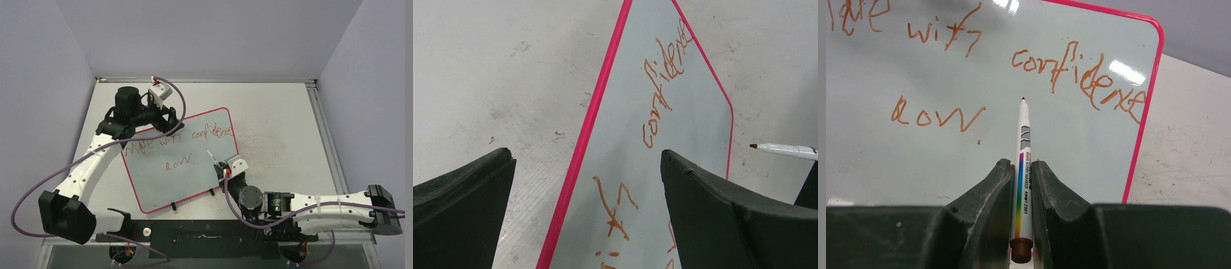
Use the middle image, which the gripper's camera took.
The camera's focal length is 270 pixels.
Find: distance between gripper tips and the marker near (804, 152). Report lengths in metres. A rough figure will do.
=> The distance from the fingertips to the marker near (804, 152) is 0.17 m.
